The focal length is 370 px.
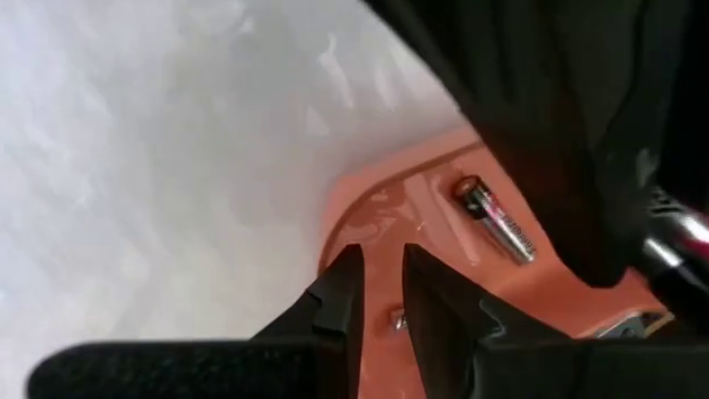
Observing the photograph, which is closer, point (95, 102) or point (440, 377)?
point (440, 377)

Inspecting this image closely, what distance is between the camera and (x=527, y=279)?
0.19 m

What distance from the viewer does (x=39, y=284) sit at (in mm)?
137

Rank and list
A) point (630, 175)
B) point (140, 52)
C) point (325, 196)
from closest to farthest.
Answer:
point (630, 175), point (140, 52), point (325, 196)

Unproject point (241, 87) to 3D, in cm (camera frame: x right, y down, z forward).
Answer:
(-4.3, -4.2, 13.8)

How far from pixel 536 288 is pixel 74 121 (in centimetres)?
21.3

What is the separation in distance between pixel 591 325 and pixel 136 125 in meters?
0.21

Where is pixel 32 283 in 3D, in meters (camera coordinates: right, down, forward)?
(-0.121, 0.032, 0.136)

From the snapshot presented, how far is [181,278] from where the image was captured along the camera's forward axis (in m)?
0.15

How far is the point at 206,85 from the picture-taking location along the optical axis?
13.5 cm

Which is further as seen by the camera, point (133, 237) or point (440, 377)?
point (133, 237)

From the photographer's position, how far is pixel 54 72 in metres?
0.12

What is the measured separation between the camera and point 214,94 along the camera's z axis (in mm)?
136

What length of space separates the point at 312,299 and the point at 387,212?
98 mm

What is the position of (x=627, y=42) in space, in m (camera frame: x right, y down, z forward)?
(0.028, -0.016, 0.038)

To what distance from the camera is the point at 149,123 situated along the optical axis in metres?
0.13

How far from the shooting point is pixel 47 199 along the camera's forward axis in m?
0.13

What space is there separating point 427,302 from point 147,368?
6.0 centimetres

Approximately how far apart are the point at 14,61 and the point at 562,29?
159mm

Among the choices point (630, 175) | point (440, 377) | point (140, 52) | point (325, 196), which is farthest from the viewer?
point (325, 196)

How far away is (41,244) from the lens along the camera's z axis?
0.13 metres

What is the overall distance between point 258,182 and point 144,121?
0.05 meters

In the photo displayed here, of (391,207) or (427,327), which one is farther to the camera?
(391,207)
